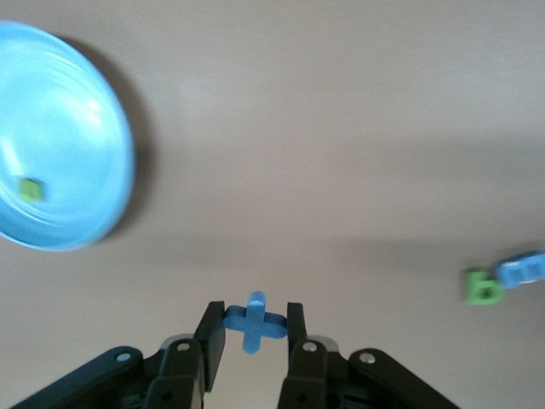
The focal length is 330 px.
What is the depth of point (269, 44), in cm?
26.5
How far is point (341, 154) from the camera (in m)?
0.279
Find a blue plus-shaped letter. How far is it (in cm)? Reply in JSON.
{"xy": [250, 319], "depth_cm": 15.0}
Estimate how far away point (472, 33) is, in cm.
24.2
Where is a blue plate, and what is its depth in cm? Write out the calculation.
Position in the image: (66, 149)
Edges: (67, 44), (67, 250)
Size in the image = 250 - 44 = 206 px
Physical size: about 18.2 cm
Depth = focal length * physical size / size in the image = 330 * 18.2 / 206 = 29.2 cm
